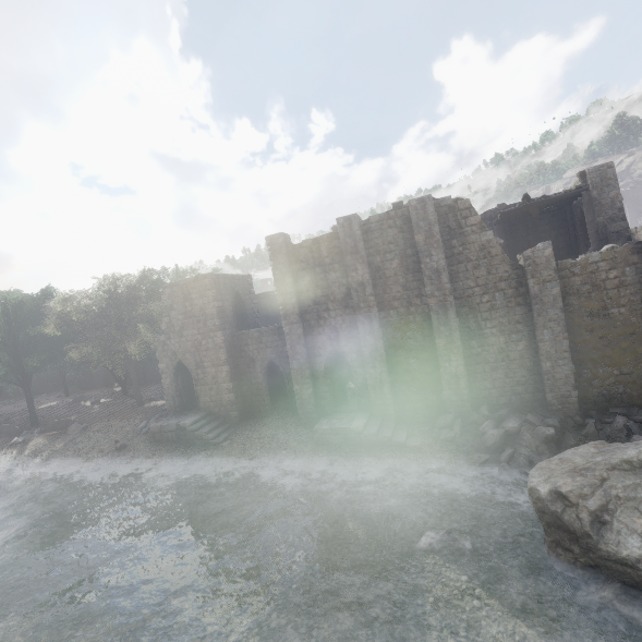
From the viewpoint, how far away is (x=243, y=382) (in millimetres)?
25706

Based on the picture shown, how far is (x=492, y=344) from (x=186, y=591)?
698 inches

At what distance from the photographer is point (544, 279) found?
58.8 ft

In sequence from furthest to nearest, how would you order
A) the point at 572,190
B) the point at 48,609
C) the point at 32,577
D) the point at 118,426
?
the point at 118,426
the point at 572,190
the point at 32,577
the point at 48,609

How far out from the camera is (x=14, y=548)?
1612 cm

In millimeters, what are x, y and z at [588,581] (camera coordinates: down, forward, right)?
(7437, 10301, 7627)

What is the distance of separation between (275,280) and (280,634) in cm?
1726

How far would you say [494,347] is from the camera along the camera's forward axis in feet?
63.5

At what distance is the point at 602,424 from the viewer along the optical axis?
1741 cm

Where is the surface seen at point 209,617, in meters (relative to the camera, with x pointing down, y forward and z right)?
(9.39, 11.23, -3.54)

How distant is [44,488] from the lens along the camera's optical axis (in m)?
21.1

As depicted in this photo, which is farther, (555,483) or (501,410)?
(501,410)

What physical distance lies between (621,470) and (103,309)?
33.6m

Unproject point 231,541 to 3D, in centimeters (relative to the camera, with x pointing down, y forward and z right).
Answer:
(911, 1462, -372)

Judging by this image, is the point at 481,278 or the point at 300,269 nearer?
the point at 481,278

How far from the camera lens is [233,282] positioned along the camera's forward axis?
2714cm

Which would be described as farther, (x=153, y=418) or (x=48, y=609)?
(x=153, y=418)

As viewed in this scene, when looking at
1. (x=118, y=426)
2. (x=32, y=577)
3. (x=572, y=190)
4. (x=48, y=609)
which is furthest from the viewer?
(x=118, y=426)

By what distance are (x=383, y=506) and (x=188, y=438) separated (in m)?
14.1

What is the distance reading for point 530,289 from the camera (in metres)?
18.2

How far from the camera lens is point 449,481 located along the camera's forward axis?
1632 centimetres

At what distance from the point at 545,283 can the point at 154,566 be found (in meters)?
21.7

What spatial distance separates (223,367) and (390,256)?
13.7 meters
